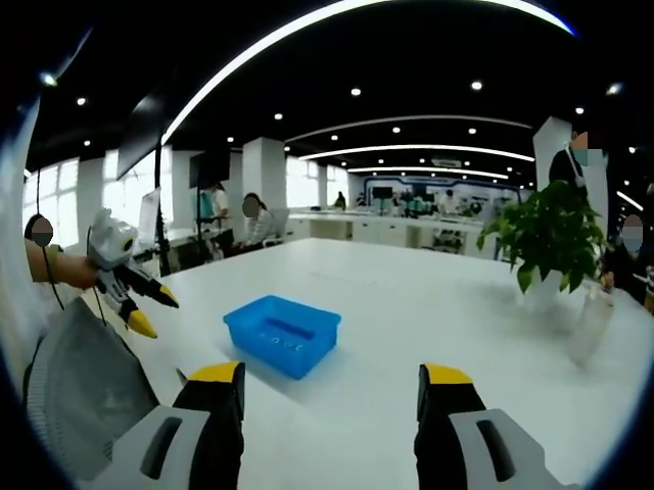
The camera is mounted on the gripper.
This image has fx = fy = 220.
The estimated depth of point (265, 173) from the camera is 3.96 meters.
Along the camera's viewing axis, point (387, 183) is 5.56 meters out.
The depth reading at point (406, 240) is 2.70 meters.
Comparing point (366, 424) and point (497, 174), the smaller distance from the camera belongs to point (366, 424).
